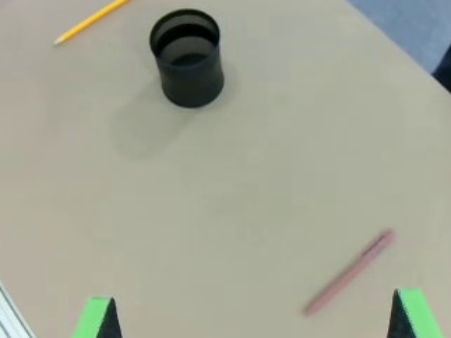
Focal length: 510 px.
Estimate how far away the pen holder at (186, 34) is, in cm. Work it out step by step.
True size ≈ 11.9 cm
Edges: (182, 10), (189, 106)
Apparent size = √((189 − 182)² + (106 − 10)²) = 96 px
Distance = focal length × true size ÷ apparent size = 510 × 11.9 ÷ 96 = 63.2 cm
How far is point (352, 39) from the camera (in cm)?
67.7
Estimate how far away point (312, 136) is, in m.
0.626
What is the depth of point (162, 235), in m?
0.582
